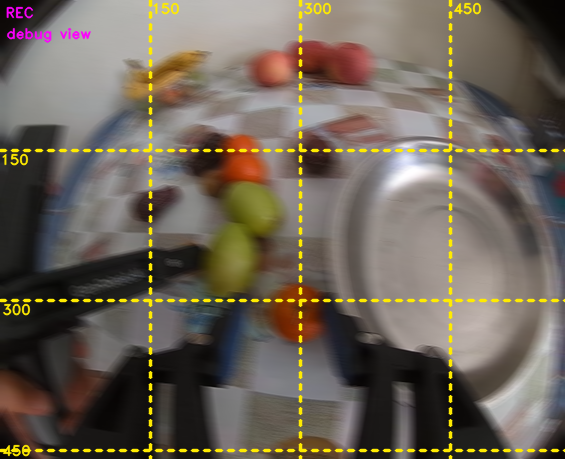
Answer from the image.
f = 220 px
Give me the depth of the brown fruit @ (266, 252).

Maybe 17.7 cm.

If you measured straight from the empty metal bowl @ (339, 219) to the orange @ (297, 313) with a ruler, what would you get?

~6.6 cm

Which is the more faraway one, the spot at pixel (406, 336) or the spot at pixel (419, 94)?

The more distant is the spot at pixel (419, 94).

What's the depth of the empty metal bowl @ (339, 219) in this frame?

Its depth is about 14.0 cm.

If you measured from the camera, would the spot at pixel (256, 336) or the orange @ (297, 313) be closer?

The orange @ (297, 313) sits closer.

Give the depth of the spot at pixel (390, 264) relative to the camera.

The camera is 15.3 cm from the spot at pixel (390, 264).

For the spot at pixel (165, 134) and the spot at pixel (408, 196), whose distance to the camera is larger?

The spot at pixel (165, 134) lies farther out.

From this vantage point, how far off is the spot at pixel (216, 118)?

Looks like 27.5 cm.

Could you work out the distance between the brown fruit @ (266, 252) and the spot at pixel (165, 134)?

My estimate is 28.9 cm.

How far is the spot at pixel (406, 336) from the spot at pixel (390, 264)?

Somewhere around 5.7 cm.

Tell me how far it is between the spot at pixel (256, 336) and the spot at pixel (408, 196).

Estimated: 17.7 cm.

